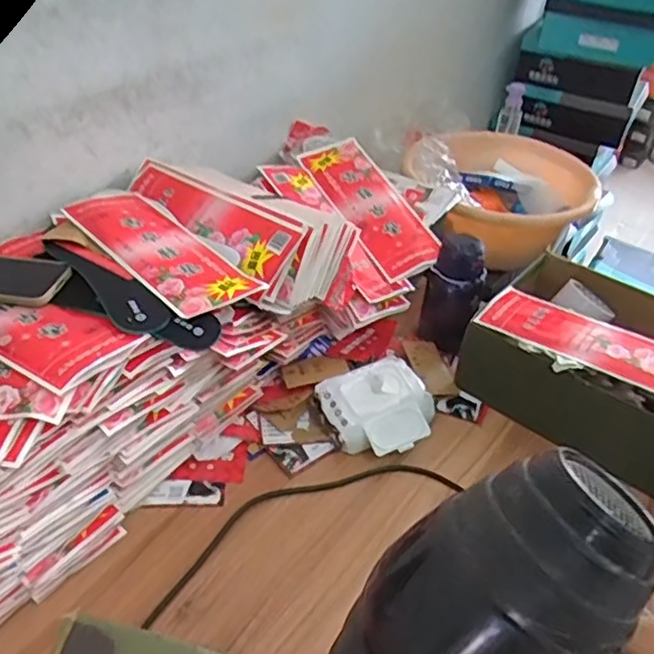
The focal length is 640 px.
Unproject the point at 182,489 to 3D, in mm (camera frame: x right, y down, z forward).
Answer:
(-188, 211, 834)

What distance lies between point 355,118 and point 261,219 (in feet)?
2.640

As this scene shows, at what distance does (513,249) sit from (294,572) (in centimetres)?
82.3

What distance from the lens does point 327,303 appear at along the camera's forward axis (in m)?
0.945

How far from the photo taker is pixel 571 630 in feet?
0.704

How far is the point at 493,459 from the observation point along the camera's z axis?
88.1cm

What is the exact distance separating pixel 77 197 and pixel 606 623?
867mm

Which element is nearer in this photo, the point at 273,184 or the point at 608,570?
the point at 608,570

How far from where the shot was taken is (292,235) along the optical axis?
2.786ft

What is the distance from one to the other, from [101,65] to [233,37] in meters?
0.254

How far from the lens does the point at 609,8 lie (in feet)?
5.579

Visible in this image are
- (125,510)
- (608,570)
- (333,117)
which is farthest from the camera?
(333,117)

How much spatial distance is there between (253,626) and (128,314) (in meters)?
0.367

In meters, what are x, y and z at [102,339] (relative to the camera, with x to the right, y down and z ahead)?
(-0.238, 0.013, 0.683)

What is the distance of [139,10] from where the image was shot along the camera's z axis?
2.831ft

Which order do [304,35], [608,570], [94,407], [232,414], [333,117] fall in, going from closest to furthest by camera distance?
[608,570] < [94,407] < [232,414] < [304,35] < [333,117]

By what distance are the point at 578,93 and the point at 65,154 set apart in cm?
160.7

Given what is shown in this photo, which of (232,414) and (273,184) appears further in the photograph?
(273,184)

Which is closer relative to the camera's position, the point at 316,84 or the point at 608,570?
the point at 608,570

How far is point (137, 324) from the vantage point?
705 mm

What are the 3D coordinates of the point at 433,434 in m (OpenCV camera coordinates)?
(0.151, 0.152, 0.907)

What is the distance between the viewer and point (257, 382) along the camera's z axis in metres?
0.927

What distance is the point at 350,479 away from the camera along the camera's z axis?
2.799ft
